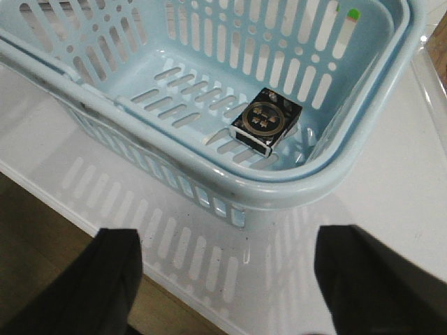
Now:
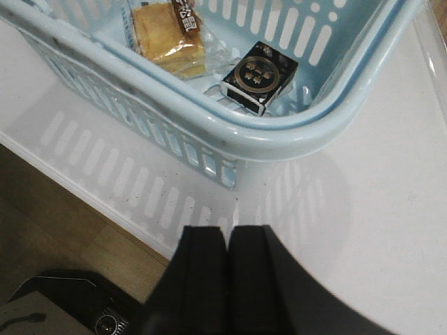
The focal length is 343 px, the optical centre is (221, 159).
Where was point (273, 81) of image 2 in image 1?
[279, 124]
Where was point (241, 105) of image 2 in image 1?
[249, 147]
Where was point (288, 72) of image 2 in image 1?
[293, 116]
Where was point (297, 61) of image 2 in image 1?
[301, 105]
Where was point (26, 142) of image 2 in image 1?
[47, 187]
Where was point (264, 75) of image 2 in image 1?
[270, 119]
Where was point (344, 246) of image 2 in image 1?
hidden
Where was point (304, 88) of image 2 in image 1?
[309, 130]
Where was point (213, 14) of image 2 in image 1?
[221, 64]
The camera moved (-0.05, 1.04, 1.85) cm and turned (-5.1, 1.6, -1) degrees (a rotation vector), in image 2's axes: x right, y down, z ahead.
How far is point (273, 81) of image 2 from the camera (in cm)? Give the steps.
Same point in image 1: (279, 124)
Lens distortion: small
Without the rotation = (279, 124) rotated by (5.1, -1.6, 1) degrees = (271, 94)
Parallax in y = 94 - 81 = 13 px
Pixels from centre = 94 - 159 = -65 px
Depth = (focal length * move down - pixels from centre * move ahead) / parallax = (343 * 1.04 - (-65) * 1.85) / 13 = (356.72 - (-120.25)) / 13 = 476.97 / 13 = 36.7 cm
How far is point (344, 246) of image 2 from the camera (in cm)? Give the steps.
Same point in image 1: hidden, so can't triangulate
Depth ~ 33.0 cm
